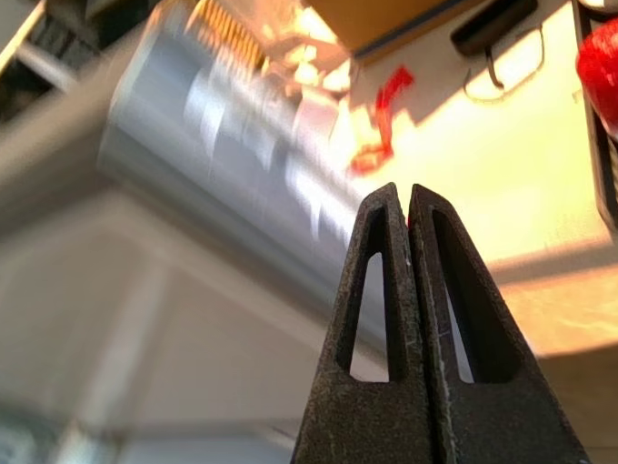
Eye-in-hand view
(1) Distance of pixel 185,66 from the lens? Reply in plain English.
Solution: From the viewpoint of this photo, pixel 185,66 is 27.9 cm away.
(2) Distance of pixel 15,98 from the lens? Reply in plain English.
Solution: From the viewpoint of this photo, pixel 15,98 is 110.7 cm away.
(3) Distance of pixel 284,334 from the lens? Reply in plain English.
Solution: From the viewpoint of this photo, pixel 284,334 is 38.8 cm away.
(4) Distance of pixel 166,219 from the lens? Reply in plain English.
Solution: From the viewpoint of this photo, pixel 166,219 is 29.2 cm away.
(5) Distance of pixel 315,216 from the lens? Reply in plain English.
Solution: From the viewpoint of this photo, pixel 315,216 is 32.8 cm away.
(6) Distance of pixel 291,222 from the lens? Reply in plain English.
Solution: From the viewpoint of this photo, pixel 291,222 is 31.4 cm away.
